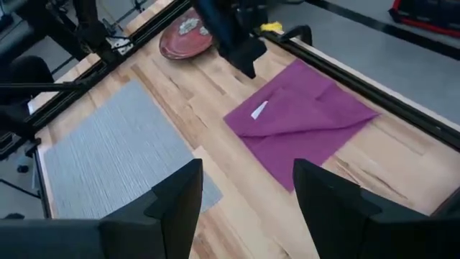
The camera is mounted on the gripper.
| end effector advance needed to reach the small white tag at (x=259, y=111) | 412mm |
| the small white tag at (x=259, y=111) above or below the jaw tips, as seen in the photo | above |
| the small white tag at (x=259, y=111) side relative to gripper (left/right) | right |
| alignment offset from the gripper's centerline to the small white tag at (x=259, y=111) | right 58mm and down 89mm |
